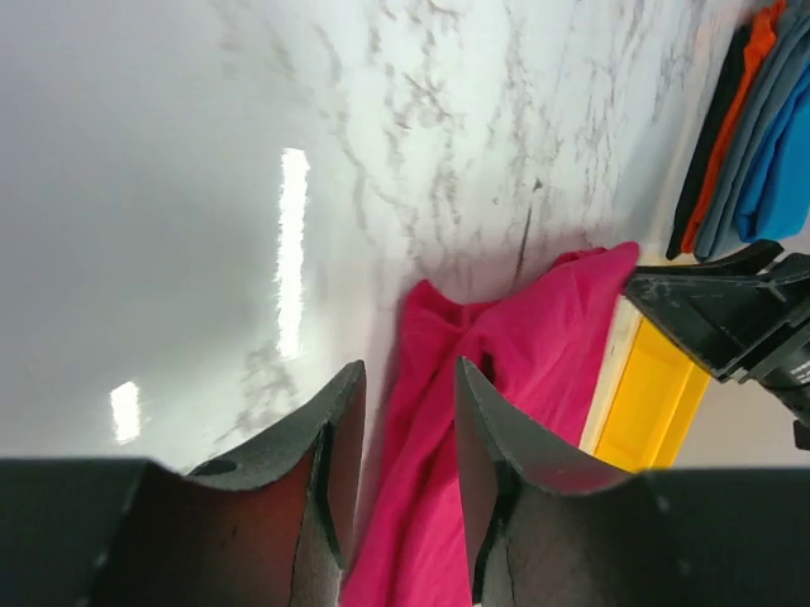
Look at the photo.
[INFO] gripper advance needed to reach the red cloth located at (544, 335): 1.6 inches.
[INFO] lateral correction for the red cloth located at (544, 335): Right.
